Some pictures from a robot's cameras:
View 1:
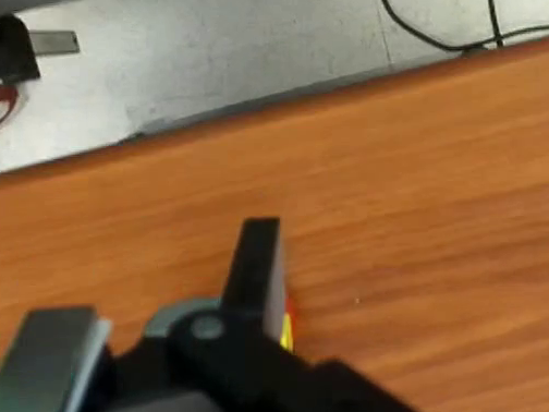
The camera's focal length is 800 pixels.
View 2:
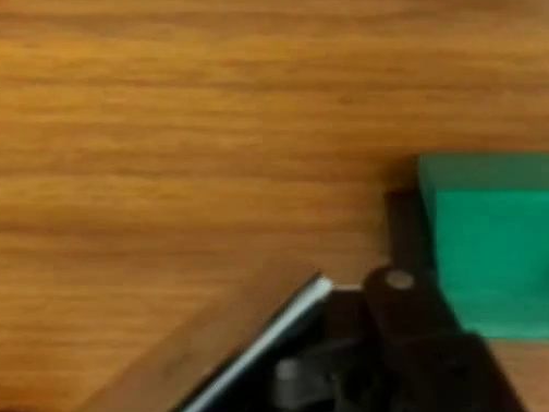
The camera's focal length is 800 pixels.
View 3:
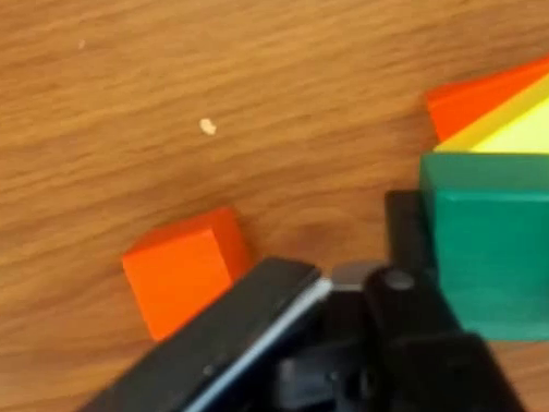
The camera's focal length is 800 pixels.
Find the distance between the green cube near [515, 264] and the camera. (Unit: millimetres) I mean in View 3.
144 mm
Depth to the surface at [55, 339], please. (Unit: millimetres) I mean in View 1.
110 mm
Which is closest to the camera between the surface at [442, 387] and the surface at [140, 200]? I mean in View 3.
the surface at [442, 387]
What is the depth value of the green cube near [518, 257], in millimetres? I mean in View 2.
143 mm
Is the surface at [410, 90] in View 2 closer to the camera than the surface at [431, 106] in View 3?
yes
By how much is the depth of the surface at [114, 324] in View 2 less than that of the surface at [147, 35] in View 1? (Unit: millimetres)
1005 mm
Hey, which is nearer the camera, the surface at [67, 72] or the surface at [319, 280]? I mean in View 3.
the surface at [319, 280]
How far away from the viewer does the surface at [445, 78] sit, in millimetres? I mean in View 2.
168 mm
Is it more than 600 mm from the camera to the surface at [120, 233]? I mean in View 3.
no
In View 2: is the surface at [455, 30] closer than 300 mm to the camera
yes
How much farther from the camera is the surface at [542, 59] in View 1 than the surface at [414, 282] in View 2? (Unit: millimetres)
260 mm
